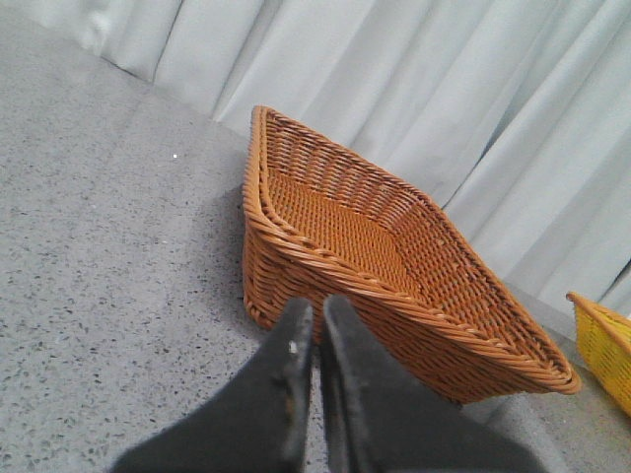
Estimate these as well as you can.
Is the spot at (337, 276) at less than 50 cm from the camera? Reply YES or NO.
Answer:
YES
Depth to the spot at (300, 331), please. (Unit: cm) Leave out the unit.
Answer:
9.2
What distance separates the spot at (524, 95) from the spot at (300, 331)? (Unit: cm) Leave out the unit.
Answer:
64.3
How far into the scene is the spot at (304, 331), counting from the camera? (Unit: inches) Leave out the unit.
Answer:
3.6
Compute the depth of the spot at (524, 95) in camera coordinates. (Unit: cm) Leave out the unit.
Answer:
64.3
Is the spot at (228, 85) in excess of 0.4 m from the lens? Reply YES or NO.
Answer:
YES
